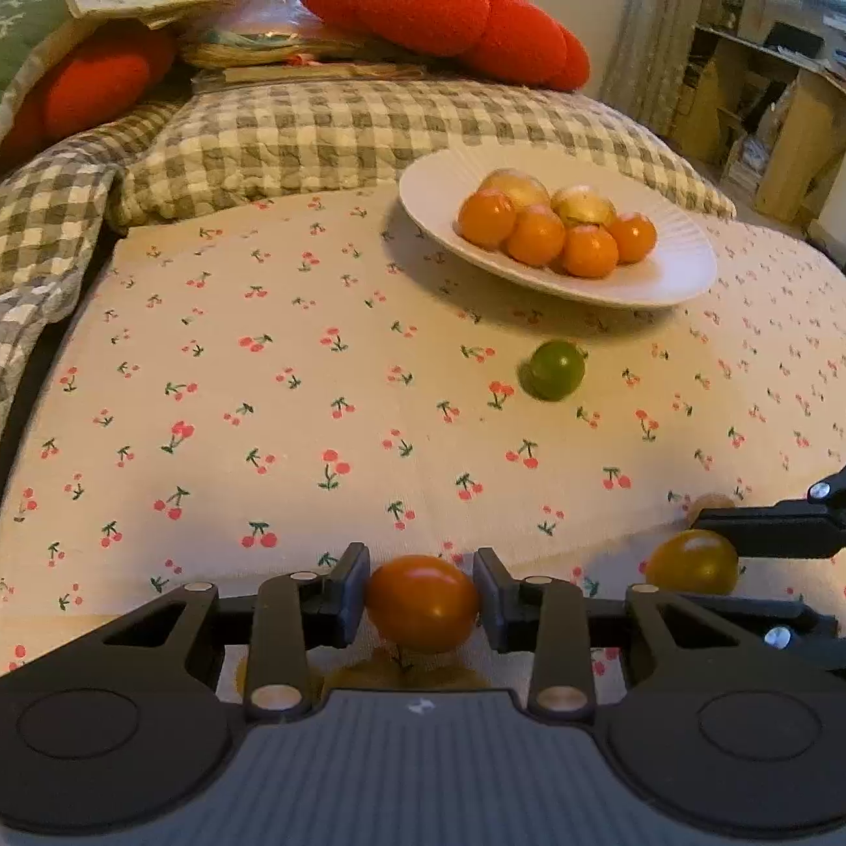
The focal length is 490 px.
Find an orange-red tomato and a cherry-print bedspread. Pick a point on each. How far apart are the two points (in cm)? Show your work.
Orange-red tomato: at (422, 603), depth: about 13.0 cm
Cherry-print bedspread: at (280, 383), depth: about 22.7 cm
Gap across the image: about 10.0 cm
Depth gap = 22.7 - 13.0 = 9.7 cm
Distance = sqrt(gap across the image^2 + depth gap^2) = sqrt(10.0^2 + 9.7^2) = 13.9 cm
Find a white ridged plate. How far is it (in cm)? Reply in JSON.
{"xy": [679, 271], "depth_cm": 26.2}
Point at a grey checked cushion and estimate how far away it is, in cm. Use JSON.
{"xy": [237, 145], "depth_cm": 30.0}
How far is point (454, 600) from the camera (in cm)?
13.2
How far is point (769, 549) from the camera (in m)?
0.120
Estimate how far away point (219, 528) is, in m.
0.180
